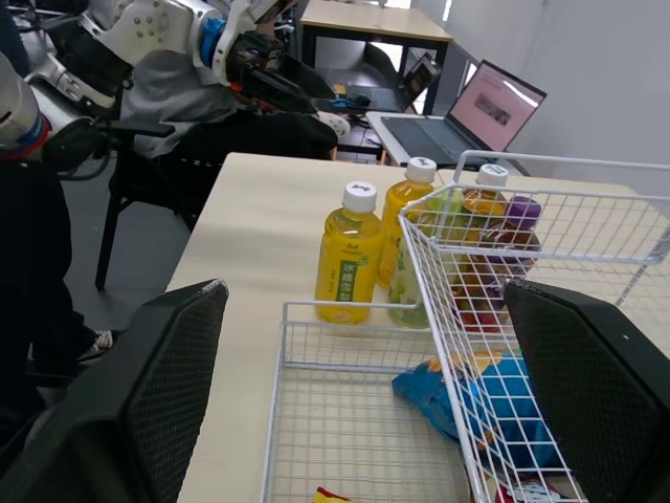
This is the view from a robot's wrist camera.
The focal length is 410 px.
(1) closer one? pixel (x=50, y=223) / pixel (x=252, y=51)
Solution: Pixel (x=252, y=51).
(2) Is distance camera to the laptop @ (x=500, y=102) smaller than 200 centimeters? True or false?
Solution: True.
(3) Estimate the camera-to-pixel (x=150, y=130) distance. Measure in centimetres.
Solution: 91.9 centimeters.
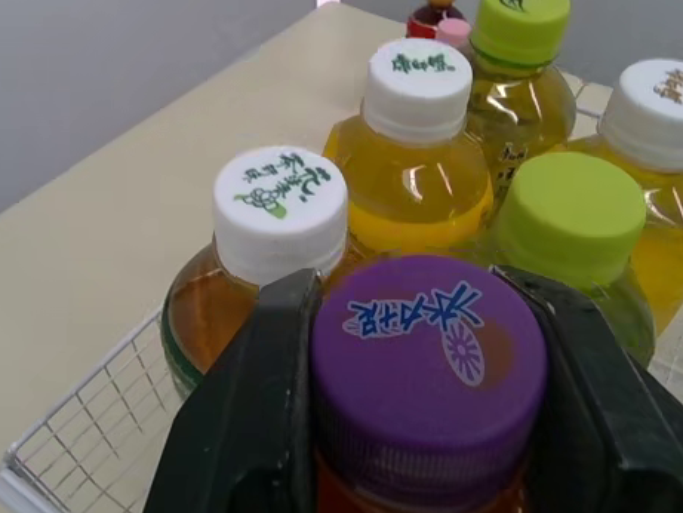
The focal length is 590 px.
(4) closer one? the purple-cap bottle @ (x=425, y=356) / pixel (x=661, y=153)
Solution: The purple-cap bottle @ (x=425, y=356).
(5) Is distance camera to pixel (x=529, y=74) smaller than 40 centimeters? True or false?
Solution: True.
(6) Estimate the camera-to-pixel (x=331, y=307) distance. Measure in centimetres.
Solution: 7.9 centimeters.
